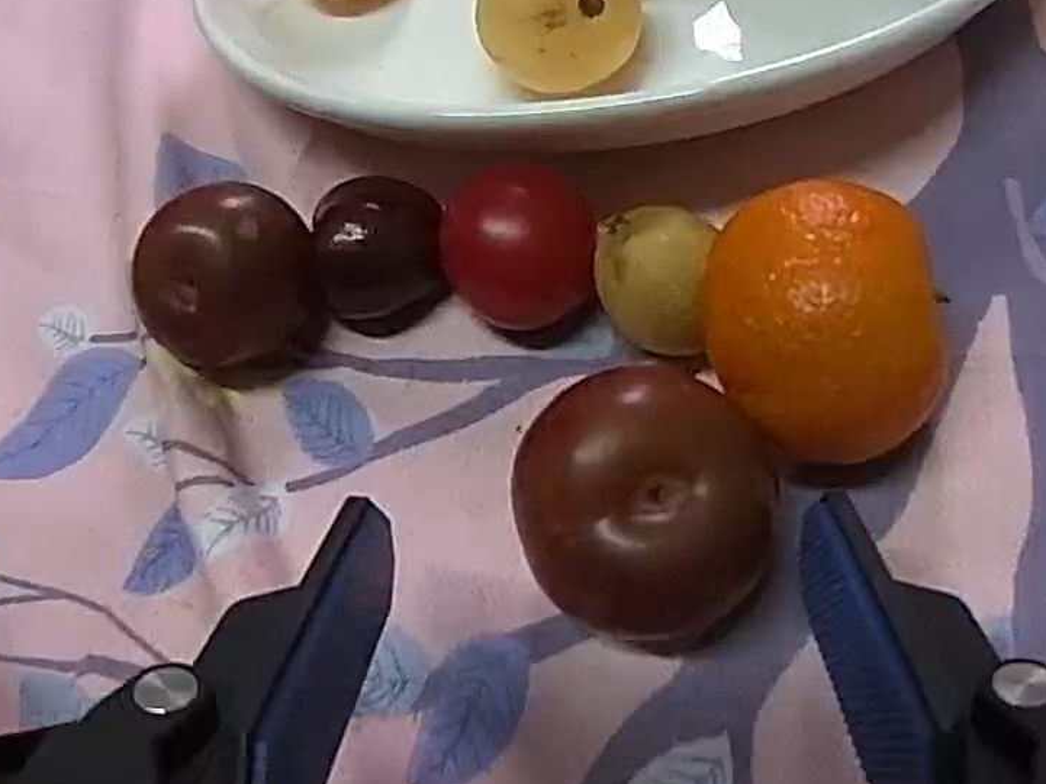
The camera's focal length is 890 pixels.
1. depth from camera for the dark plum
About 117 millimeters.
2. depth from camera for the orange
About 125 millimeters.
3. What's the actual width across the dark plum?
Probably around 39 millimeters.
4. Can you estimate how far the orange seen at (823, 318) is from the dark plum seen at (644, 501)?
~36 millimeters
